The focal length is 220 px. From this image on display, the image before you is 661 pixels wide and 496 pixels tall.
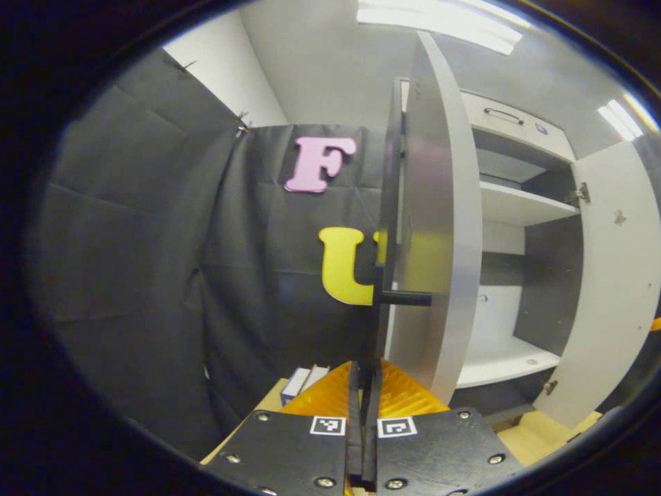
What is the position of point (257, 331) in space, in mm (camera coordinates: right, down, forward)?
(-256, 313, 664)

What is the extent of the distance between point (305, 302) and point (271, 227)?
0.930ft

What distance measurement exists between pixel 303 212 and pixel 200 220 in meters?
0.421

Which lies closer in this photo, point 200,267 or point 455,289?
point 455,289

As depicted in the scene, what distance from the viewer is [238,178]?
0.717 metres

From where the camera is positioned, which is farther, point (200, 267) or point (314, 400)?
point (200, 267)

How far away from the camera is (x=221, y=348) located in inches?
26.70

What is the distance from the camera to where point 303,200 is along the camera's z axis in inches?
26.88

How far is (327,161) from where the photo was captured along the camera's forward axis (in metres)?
0.692

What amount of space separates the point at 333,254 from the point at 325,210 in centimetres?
15.8

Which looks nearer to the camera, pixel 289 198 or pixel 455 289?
pixel 455 289

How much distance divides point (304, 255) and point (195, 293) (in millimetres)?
465

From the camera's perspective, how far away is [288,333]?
0.653 meters

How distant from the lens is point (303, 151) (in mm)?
708

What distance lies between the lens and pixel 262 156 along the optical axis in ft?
2.355

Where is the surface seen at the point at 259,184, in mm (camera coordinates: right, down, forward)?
(-248, -242, 704)

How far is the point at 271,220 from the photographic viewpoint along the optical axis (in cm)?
68.8
